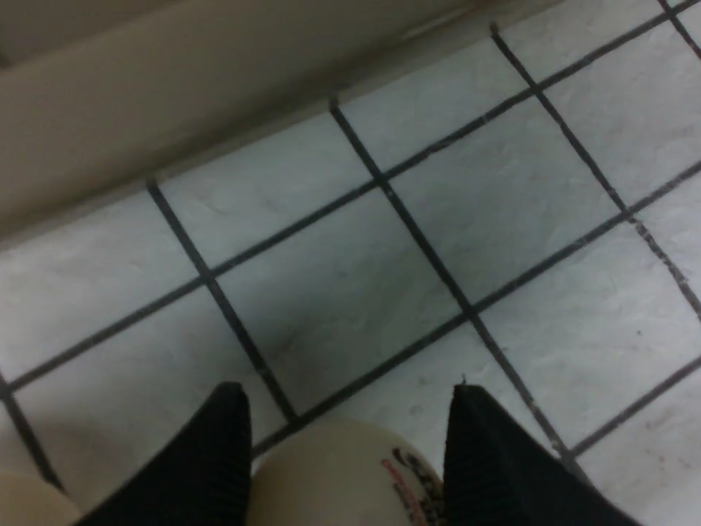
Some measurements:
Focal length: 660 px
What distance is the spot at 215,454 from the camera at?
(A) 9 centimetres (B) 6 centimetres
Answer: (A) 9 centimetres
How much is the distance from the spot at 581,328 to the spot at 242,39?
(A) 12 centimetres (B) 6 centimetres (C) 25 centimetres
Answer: (A) 12 centimetres
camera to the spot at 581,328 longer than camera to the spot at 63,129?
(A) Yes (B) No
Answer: (A) Yes
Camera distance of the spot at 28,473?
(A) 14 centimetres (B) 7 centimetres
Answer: (A) 14 centimetres
